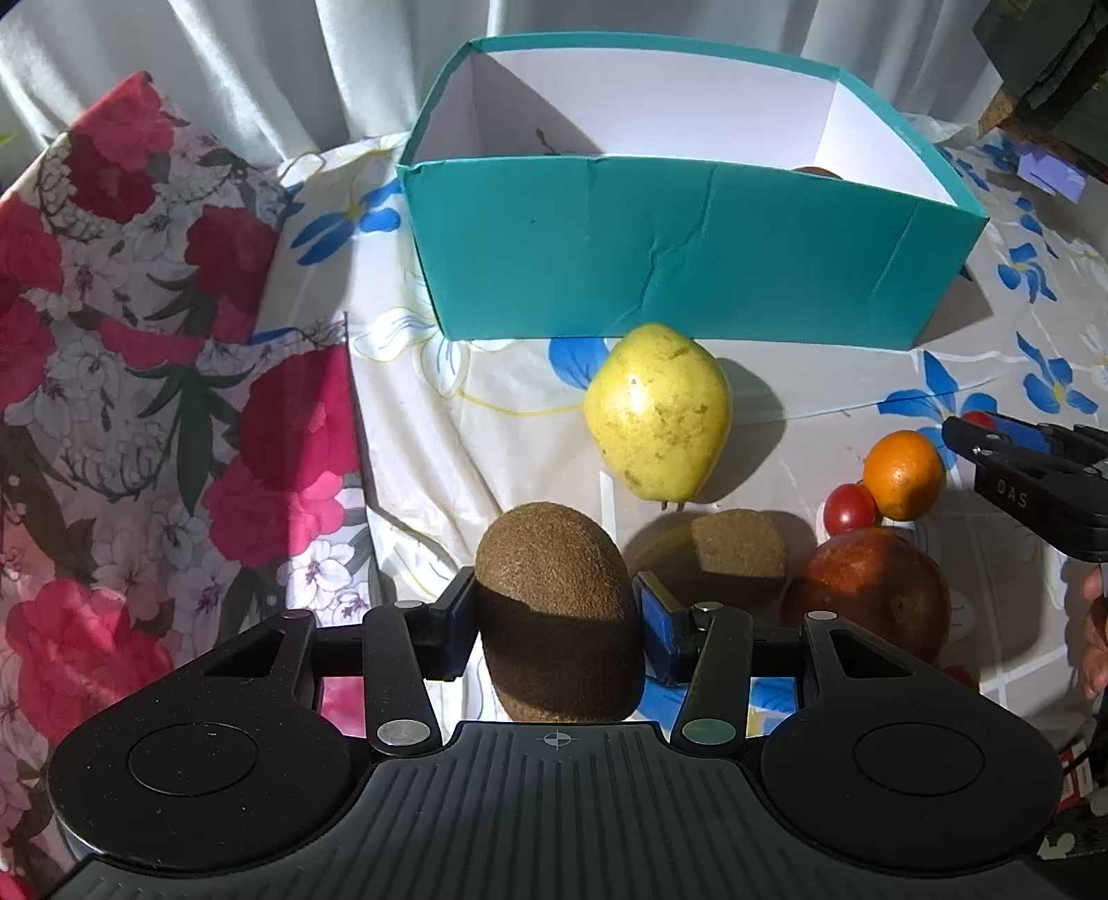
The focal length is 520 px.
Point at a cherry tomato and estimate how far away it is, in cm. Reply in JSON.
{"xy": [848, 507], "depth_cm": 20.1}
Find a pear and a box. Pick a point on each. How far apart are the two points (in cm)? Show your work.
Pear: at (659, 398), depth ≈ 18.7 cm
Box: at (590, 185), depth ≈ 18.6 cm
Offset in the image plane ≈ 8.9 cm
Depth offset = 18.7 - 18.6 = 0.1 cm
Distance = √(offset in the image plane² + depth offset²) = √(8.9² + 0.1²) = 8.9 cm
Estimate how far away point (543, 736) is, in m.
0.061
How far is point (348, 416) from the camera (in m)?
0.250
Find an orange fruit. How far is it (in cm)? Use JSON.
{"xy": [901, 473], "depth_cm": 19.2}
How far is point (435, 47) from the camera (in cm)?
33.1
